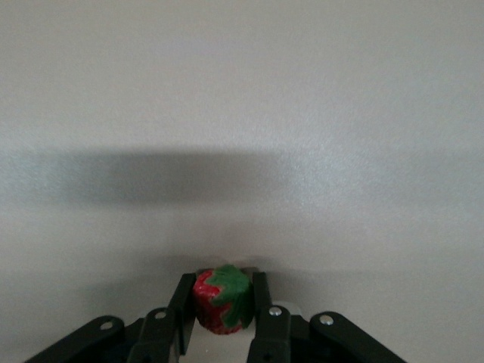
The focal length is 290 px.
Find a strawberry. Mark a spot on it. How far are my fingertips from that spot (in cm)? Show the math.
Where the fingertips would meet: at (224, 289), depth ≈ 16.4 cm
Strawberry: at (222, 291), depth ≈ 13.8 cm
Ahead = object depth - fingertip depth = 13.8 - 16.4 = -2.6 cm
Right of the fingertips ≈ 0.1 cm
Down from the fingertips ≈ -0.8 cm
Straight-line distance = √(ahead² + right² + down²) = √((-2.6)² + 0.1² + (-0.8)²) = 2.7 cm
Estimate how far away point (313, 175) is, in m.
0.162
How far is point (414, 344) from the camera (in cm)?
16.6
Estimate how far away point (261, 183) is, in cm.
16.2
